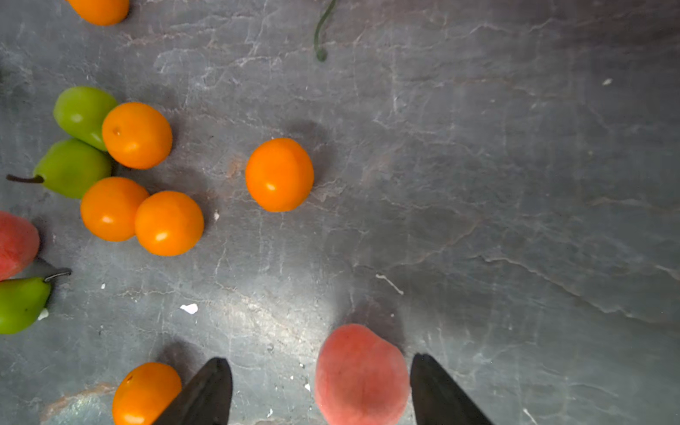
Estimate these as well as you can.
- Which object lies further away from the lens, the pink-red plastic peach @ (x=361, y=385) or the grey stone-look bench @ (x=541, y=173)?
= grey stone-look bench
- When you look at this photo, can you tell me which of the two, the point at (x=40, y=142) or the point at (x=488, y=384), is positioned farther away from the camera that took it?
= point at (x=40, y=142)
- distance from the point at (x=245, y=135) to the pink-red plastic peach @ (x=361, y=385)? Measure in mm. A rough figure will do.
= 127
